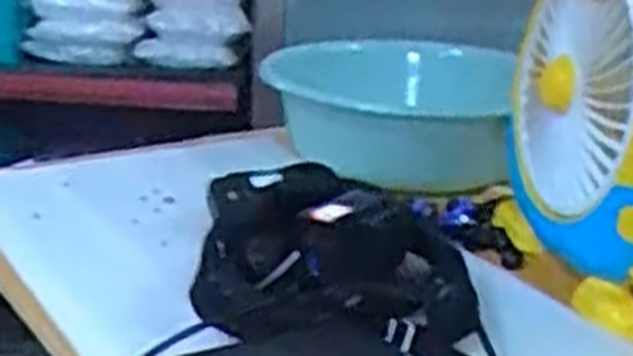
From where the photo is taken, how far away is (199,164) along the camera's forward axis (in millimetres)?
980

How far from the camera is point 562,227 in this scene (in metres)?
0.78

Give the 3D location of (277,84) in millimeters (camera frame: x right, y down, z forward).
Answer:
(-36, -87, 1003)

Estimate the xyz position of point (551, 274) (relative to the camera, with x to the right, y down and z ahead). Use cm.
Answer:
(17.8, 7.3, 83.0)

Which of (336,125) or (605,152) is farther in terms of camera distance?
(336,125)

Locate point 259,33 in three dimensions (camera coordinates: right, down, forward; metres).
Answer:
(-0.084, -0.211, 1.578)

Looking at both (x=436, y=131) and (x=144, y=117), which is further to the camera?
(x=144, y=117)

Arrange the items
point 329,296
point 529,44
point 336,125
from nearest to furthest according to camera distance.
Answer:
point 329,296
point 529,44
point 336,125

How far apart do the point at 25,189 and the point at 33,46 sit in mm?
688

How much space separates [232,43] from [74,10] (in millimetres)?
262

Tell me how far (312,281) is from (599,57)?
0.24 meters

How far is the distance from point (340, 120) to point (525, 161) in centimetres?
22.9

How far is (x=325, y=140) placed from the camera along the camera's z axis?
988mm

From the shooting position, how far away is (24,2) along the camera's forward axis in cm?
150.2

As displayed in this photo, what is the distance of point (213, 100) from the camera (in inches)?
66.23

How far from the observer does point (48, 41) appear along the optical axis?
1.52 m

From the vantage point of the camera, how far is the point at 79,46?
5.042 feet

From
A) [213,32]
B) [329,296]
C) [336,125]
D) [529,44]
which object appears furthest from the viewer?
[213,32]

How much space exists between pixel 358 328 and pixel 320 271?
53 mm

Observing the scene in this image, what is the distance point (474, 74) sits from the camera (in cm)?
111.3

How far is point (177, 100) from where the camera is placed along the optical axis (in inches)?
64.96

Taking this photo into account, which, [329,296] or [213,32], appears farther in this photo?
[213,32]

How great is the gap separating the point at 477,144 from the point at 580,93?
0.25 meters
